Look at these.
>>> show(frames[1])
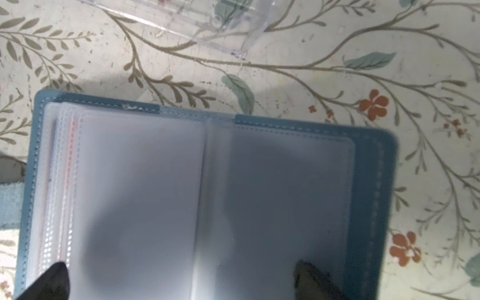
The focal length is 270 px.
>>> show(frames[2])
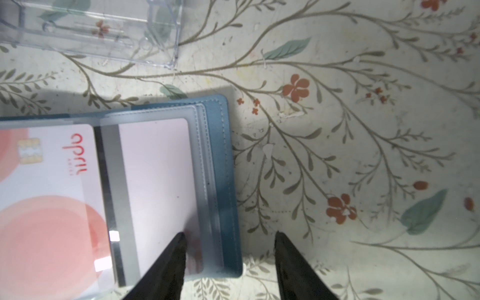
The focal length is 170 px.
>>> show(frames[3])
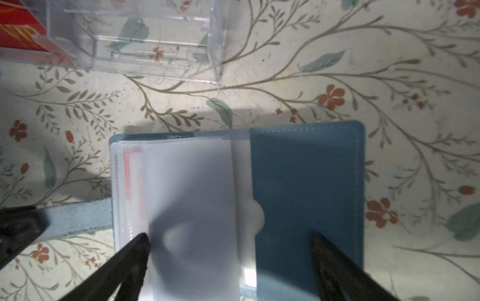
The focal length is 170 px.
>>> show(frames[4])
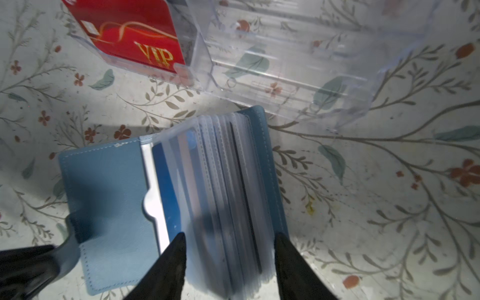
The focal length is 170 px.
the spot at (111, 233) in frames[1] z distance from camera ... 10.3 cm.
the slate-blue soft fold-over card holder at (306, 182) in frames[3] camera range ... 8.8 cm.
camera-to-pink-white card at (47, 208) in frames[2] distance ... 8.3 cm.
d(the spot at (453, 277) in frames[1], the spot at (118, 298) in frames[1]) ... 18.2 cm.
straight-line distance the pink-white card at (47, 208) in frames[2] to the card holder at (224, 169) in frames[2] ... 9.0 cm.
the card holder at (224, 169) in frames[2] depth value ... 9.7 cm.
